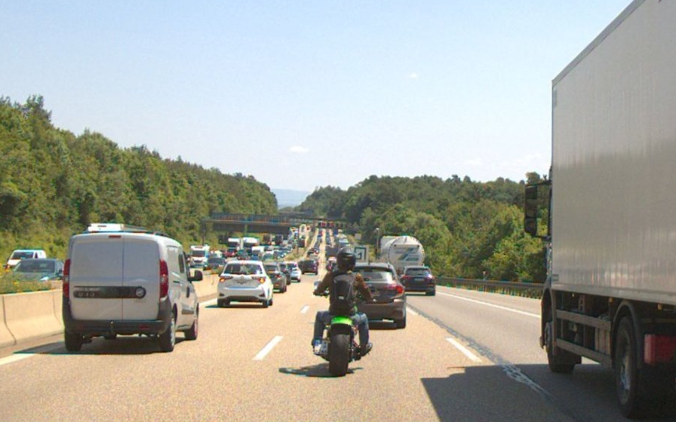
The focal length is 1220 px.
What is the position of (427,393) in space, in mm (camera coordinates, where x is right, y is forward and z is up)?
(1039, 14002, -2015)

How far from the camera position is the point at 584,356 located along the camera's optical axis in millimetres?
16226

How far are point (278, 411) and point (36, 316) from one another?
12.2 meters

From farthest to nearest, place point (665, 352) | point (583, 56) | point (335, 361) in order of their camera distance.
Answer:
1. point (335, 361)
2. point (583, 56)
3. point (665, 352)

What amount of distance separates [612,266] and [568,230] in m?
2.90

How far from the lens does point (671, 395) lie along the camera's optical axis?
36.4 feet

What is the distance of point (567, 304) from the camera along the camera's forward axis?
53.2 feet

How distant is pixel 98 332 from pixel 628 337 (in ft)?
31.3

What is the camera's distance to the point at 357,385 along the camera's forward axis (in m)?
14.8

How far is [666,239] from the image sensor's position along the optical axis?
10.4 m

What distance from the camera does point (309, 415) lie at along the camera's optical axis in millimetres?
11889

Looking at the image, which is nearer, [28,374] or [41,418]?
[41,418]

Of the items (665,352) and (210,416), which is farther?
(210,416)

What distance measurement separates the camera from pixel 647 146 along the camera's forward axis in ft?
36.7

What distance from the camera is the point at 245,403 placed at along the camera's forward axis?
12.9 meters

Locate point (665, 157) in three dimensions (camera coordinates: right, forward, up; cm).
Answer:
(285, 1049, 44)

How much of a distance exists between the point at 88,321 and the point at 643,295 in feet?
34.3

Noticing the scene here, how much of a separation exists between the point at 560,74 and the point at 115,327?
25.8 feet

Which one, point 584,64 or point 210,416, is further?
point 584,64

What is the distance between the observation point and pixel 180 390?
14.2 meters

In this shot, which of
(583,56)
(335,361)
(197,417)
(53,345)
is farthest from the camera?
(53,345)

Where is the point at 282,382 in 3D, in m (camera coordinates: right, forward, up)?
(-0.69, 15.21, -2.04)

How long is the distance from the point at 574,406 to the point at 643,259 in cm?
215
